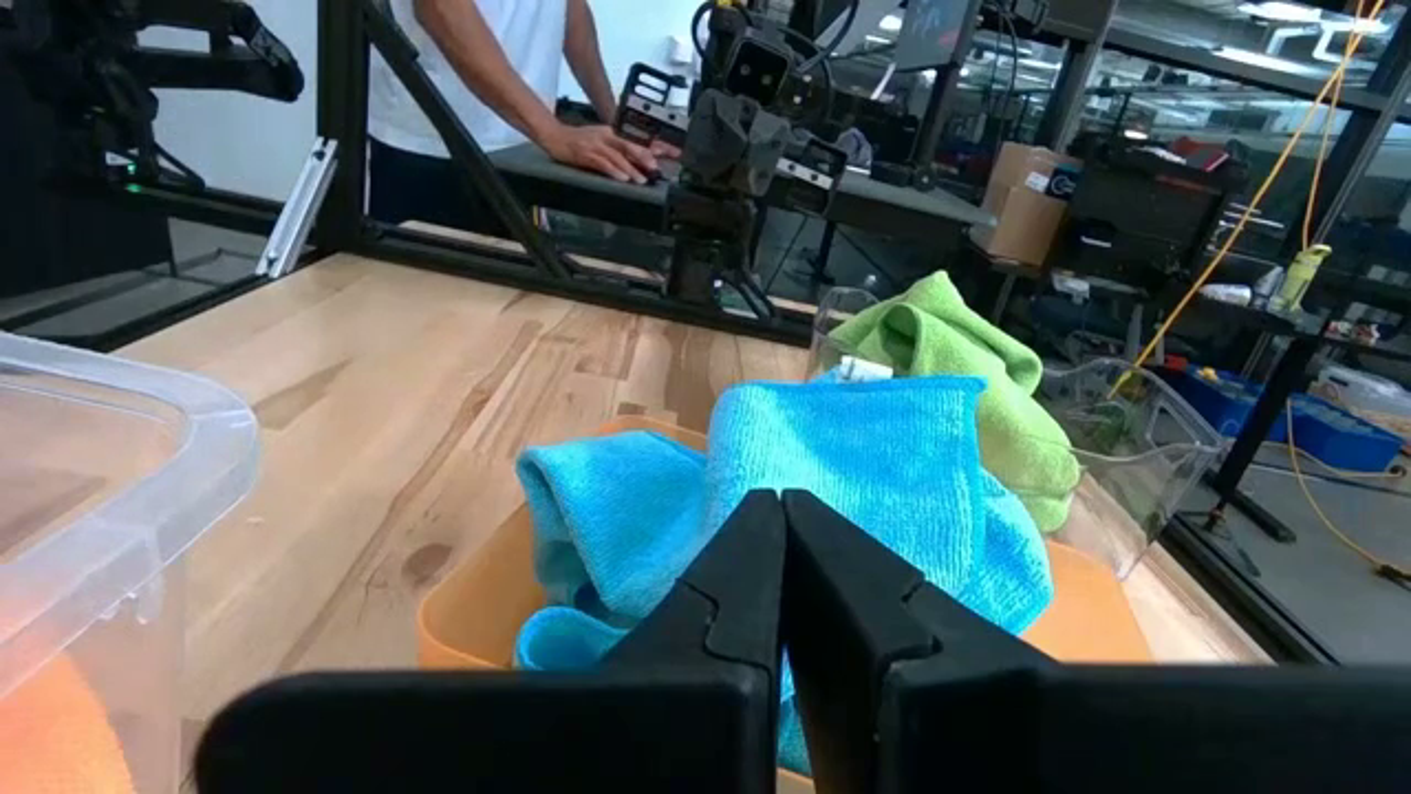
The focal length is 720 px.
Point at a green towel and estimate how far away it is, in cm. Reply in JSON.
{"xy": [918, 331], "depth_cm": 42.7}
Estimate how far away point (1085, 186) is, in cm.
224.1
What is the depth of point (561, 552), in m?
0.27
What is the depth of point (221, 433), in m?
0.14
